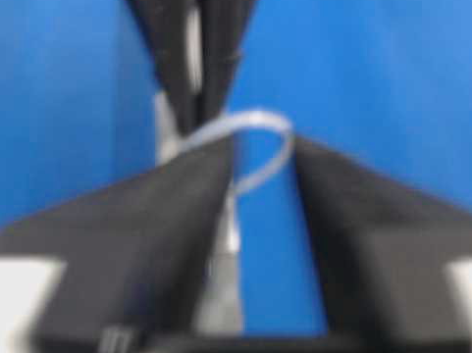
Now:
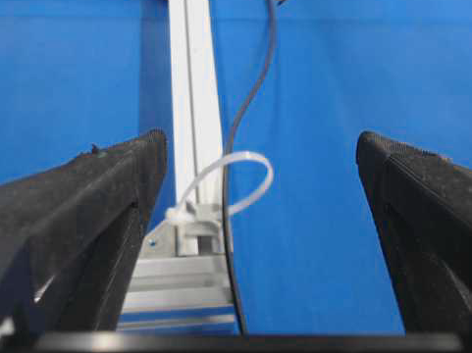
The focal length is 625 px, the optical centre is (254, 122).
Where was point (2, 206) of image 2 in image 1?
on the gripper
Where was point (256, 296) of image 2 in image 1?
[275, 302]
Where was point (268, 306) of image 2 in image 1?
[292, 317]
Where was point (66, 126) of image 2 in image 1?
[18, 62]
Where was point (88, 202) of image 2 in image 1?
on the gripper
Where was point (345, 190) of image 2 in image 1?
[397, 145]
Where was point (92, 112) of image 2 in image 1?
[55, 41]
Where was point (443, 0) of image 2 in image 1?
out of view
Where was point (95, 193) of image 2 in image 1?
on the gripper
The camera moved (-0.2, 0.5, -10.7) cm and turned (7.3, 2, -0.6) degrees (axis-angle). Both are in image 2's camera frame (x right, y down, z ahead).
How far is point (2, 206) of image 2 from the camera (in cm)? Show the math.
Same point in image 1: it moves with the camera, so can't triangulate
Depth ≈ 8.7 cm
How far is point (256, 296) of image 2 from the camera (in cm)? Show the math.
Same point in image 1: (275, 302)
Lens distortion: small
With the camera's turn undone = (275, 302) rotated by (-7.3, -2, 0.6) degrees = (251, 392)
Disparity in y = 392 - 296 = 96 px
Pixels from centre = 392 - 122 = 270 px
Depth = (focal length * move down - pixels from centre * move ahead) / disparity = (625 * 0.5 - 270 * (-10.7)) / 96 = (312.5 - (-2889)) / 96 = 3201.5 / 96 = 33.3 cm
